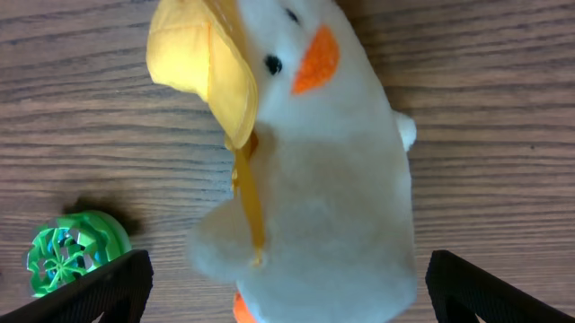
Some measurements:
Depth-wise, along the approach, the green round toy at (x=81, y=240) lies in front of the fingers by 39 millimetres.
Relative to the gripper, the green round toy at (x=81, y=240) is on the left.
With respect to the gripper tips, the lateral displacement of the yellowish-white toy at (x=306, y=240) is 7 millimetres to the right.
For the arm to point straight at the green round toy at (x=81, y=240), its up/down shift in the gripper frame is 23 millimetres down.
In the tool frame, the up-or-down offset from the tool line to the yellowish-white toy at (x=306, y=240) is 15 millimetres up.
